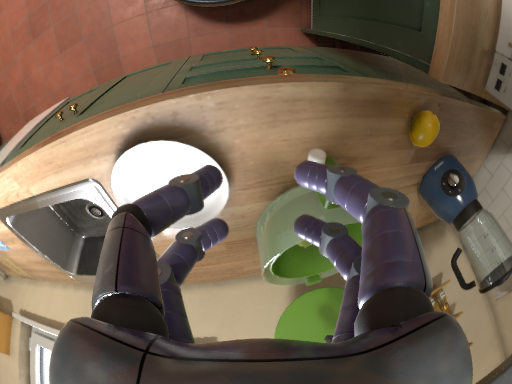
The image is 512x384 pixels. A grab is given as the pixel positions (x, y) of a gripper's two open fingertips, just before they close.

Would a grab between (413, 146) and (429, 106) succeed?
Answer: Yes

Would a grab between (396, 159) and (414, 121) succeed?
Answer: No

